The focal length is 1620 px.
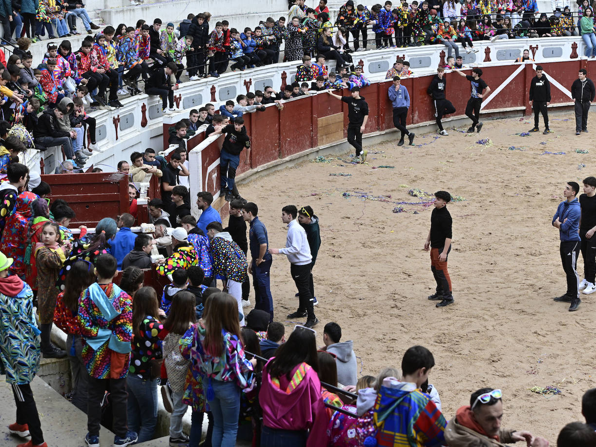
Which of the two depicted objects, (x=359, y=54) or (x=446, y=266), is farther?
(x=359, y=54)

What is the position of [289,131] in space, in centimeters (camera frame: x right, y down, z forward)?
(-21, -216, 3797)

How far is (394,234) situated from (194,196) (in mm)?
3537

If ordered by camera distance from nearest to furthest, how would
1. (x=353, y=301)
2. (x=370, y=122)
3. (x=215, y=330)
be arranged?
1. (x=215, y=330)
2. (x=353, y=301)
3. (x=370, y=122)

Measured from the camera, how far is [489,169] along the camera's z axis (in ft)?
120

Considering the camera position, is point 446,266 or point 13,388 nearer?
point 13,388

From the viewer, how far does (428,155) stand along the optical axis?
130ft

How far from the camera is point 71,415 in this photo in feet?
44.1

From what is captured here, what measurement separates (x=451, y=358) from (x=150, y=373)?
21.3ft

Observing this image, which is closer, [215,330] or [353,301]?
[215,330]

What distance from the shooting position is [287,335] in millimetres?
19610

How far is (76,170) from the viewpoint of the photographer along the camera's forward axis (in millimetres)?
24035

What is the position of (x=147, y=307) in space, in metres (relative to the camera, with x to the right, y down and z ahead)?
(-1.14, 0.64, 12.30)

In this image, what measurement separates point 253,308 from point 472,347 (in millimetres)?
4039

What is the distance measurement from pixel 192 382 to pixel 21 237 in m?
5.21

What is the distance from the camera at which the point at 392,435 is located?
940 cm

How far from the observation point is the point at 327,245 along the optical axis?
2704cm

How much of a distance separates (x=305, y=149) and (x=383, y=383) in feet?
98.9

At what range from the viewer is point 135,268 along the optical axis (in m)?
13.2

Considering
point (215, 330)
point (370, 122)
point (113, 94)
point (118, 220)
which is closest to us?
point (215, 330)

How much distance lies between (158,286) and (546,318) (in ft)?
17.9

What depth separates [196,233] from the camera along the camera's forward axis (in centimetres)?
1851

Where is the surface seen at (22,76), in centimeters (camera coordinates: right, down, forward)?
(-399, -213, 2352)
